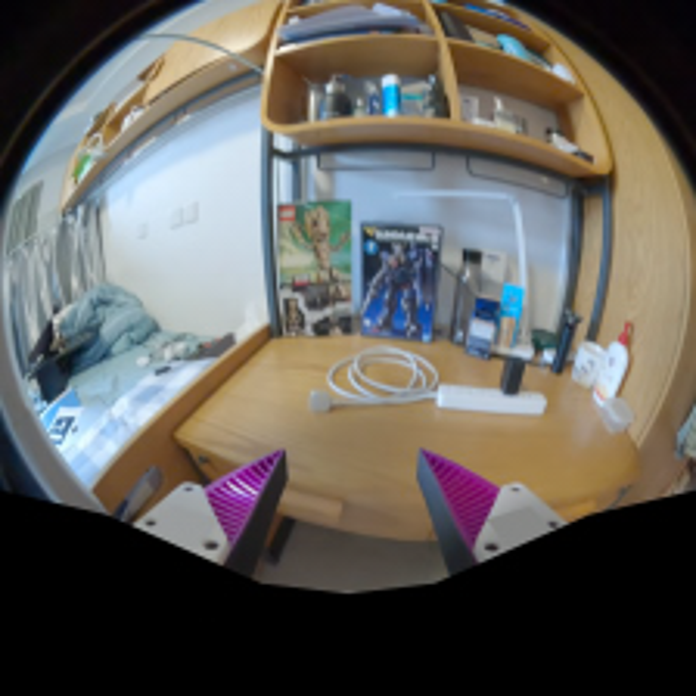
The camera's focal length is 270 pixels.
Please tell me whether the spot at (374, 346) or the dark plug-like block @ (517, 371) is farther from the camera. Probably the spot at (374, 346).
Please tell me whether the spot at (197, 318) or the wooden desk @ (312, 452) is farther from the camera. Probably the spot at (197, 318).
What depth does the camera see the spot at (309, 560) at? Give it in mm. Around 791mm.
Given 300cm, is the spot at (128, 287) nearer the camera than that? yes
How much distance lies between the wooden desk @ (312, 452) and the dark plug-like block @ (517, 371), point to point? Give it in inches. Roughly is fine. ~15in
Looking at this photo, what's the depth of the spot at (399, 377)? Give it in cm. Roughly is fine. About 56cm from the camera.
